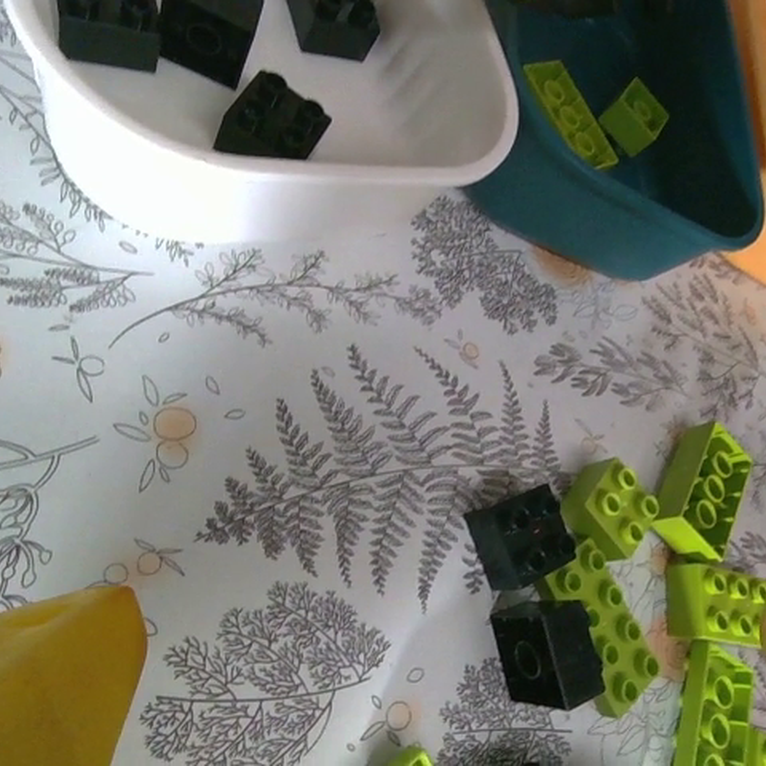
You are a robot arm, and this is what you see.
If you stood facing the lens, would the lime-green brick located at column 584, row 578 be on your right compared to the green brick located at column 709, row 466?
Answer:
yes
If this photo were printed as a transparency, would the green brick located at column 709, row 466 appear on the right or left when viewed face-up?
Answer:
right
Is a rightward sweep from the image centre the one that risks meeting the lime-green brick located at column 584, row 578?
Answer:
yes
